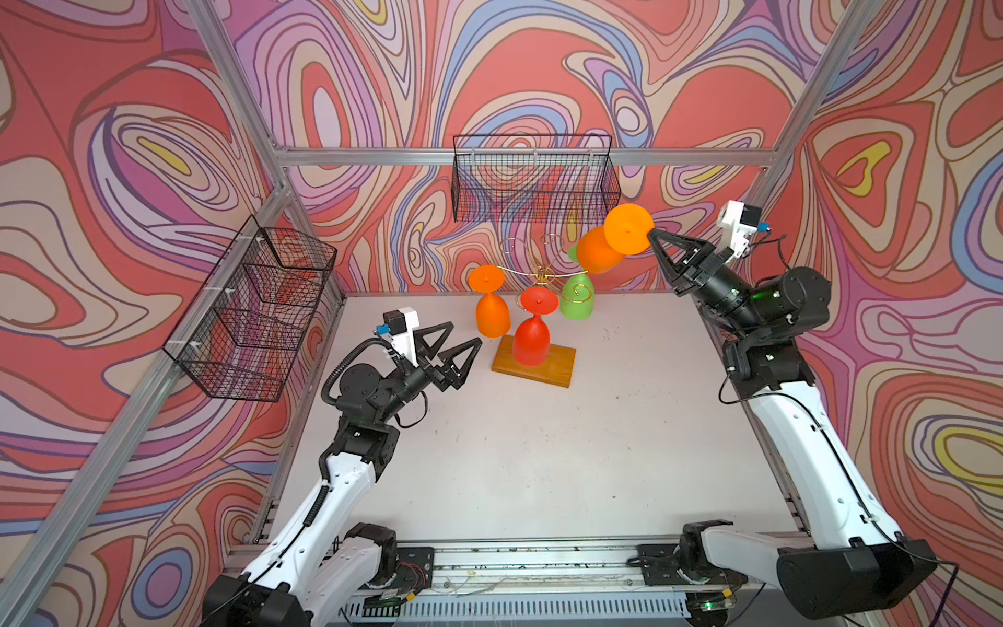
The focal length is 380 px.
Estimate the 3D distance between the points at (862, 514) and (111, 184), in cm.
102.4
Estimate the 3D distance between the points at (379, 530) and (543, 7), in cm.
103.4
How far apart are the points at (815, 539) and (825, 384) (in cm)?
51.7
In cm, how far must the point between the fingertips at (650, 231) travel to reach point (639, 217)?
2.6
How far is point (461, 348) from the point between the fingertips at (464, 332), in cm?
6.7
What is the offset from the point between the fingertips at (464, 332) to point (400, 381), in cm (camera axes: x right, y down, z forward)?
-9.5, 7.8, -6.6
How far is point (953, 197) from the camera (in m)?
0.57
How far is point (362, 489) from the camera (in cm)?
53.4
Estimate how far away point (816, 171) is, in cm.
83.8
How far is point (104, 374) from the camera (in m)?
0.53
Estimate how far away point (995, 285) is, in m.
0.54
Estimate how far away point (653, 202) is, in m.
1.06
